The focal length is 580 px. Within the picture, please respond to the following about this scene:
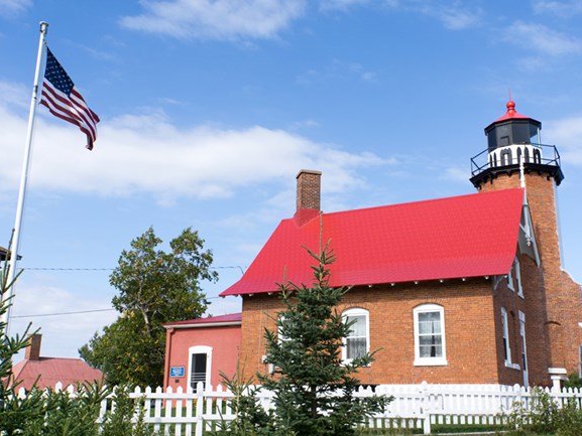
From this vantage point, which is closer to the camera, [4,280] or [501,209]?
[4,280]

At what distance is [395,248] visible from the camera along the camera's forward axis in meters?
22.2

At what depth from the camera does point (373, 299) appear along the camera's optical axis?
69.8ft

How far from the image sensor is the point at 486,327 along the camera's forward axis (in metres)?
19.1

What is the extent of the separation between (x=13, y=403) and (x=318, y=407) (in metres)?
4.77

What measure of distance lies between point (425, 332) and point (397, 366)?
1.50 metres

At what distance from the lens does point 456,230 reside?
2177 centimetres

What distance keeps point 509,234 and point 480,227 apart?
4.00 ft

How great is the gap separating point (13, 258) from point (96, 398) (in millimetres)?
8351

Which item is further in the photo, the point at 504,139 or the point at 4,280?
the point at 504,139

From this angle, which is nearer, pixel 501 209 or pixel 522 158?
pixel 501 209

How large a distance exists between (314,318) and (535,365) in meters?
19.8

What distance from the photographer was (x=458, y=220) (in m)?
22.3

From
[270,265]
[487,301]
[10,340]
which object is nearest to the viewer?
[10,340]

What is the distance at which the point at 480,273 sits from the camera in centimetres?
1912

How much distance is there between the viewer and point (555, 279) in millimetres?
25977

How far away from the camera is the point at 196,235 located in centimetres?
3693

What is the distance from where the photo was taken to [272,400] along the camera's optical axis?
776cm

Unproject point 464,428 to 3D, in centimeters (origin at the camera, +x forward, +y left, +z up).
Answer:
(1494, -448, -545)

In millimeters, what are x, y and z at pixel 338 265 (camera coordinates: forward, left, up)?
(22759, -1859, -1859)

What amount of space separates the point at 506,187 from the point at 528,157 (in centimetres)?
178

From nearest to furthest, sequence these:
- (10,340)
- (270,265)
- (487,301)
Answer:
1. (10,340)
2. (487,301)
3. (270,265)

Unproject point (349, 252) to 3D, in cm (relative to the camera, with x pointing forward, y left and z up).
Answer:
(2312, -233, -137)
